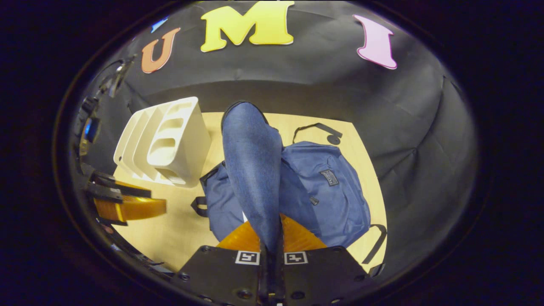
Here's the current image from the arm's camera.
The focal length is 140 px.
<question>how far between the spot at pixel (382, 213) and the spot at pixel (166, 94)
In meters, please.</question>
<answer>Approx. 1.044 m.</answer>
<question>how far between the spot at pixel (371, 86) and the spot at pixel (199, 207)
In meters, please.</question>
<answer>Approx. 0.748 m.</answer>
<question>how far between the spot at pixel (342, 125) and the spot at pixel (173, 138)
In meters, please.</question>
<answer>Approx. 0.646 m.</answer>
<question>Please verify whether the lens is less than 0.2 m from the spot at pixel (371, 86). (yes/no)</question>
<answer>No.</answer>
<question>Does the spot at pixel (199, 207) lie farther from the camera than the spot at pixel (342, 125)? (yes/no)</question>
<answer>No.</answer>
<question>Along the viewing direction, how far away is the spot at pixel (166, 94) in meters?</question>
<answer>Approx. 0.454 m.</answer>
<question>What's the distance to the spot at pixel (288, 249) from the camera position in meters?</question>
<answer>Approx. 0.079 m.</answer>
